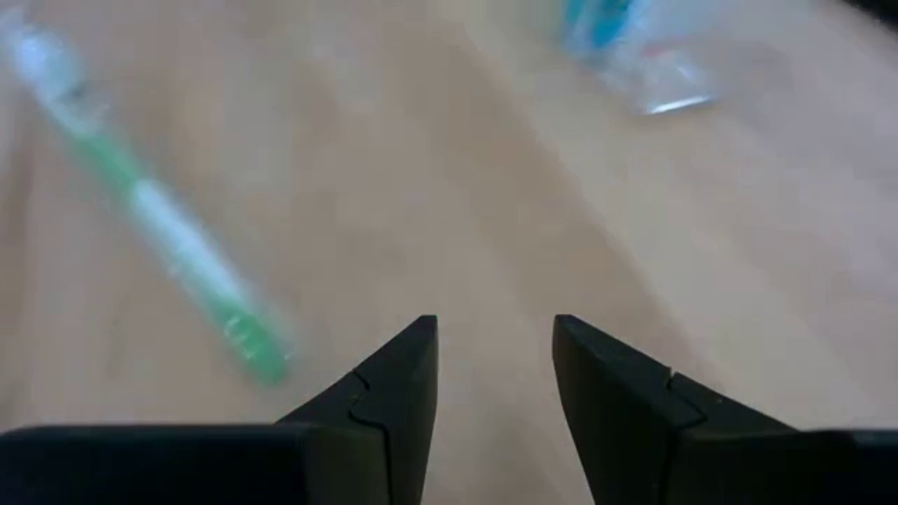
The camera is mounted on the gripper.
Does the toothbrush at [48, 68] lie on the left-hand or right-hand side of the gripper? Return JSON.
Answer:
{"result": "left"}
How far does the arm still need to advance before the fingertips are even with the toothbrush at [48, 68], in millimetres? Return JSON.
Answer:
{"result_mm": 112}
